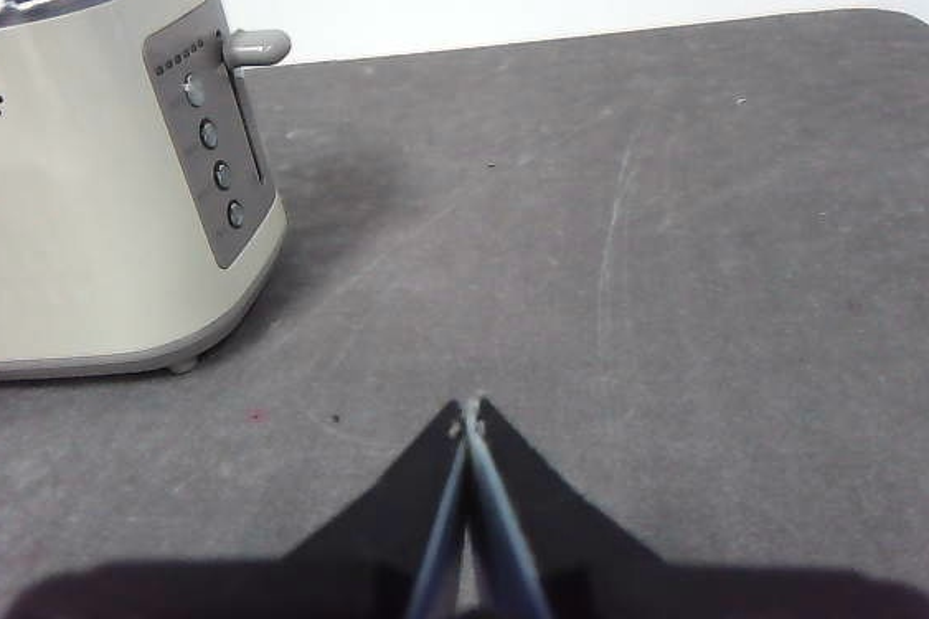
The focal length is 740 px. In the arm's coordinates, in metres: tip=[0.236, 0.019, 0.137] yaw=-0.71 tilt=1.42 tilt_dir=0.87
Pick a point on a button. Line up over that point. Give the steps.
Button: at (193, 91)
Where the gripper would land: below the image
Gap right in the image: about -0.123 m
Gap up in the image: about 0.236 m
Image right, in the arm's axes = (cos(yaw), sin(yaw)) = (cos(-0.71), sin(-0.71)) = (0.758, -0.652)
Image up, in the arm's axes = (-sin(yaw), cos(yaw)) = (0.652, 0.758)
Move = gap right * image right + gap up * image up = -0.123 * (0.758, -0.652) + 0.236 * (0.652, 0.758) = (0.061, 0.259) m
Target = tip + move = (0.236, 0.019) + (0.061, 0.259) = (0.297, 0.278) m
Distance to move = sqrt(0.061^2 + 0.259^2) = 0.266 m
Lined up already (within 0.02 m)? 0.266 >= 0.02, so no
